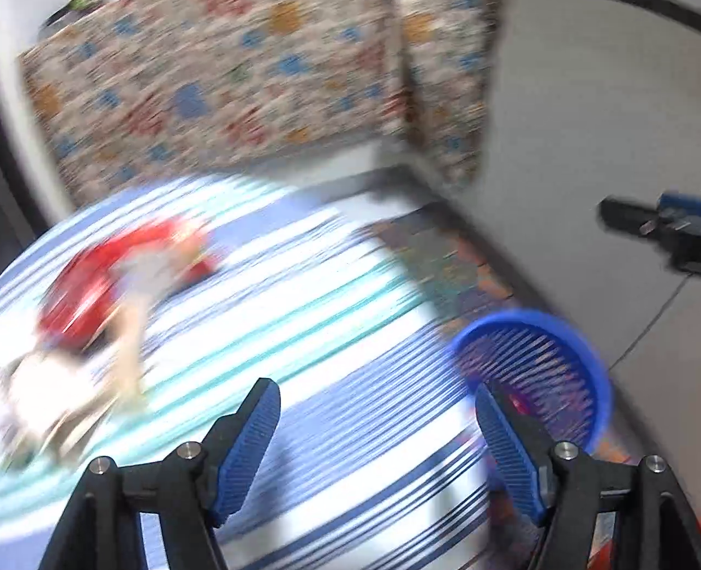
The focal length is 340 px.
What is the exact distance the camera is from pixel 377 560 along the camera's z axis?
0.12m

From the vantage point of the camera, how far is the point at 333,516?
0.14 meters

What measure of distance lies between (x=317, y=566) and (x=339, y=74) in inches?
37.06

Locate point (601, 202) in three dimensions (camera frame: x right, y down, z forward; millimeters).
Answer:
(112, -38, 116)

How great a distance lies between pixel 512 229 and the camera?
690 mm

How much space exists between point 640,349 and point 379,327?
0.53 meters

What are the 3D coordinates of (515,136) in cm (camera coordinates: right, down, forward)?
(32.8, -30.5, 56.8)

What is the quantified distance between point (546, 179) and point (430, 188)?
0.52 meters

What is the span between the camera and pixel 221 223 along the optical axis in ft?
1.03

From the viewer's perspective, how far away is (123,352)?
203mm

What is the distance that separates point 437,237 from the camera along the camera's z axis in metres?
0.96

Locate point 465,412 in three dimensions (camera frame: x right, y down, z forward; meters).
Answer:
(0.062, 0.070, 0.165)

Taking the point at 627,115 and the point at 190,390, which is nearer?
the point at 190,390

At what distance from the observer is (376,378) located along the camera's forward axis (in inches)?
7.47

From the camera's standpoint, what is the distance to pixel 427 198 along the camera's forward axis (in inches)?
43.14

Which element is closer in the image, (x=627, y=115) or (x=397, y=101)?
(x=627, y=115)

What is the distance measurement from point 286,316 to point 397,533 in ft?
0.50

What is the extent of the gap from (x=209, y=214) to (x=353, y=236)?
0.17 metres

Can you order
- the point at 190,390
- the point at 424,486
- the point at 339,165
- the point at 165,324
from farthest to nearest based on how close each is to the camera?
the point at 339,165 → the point at 165,324 → the point at 190,390 → the point at 424,486

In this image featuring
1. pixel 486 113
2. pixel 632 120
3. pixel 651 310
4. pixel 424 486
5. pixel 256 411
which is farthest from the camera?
pixel 486 113

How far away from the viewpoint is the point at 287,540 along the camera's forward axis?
0.13 meters

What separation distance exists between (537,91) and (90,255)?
0.70m
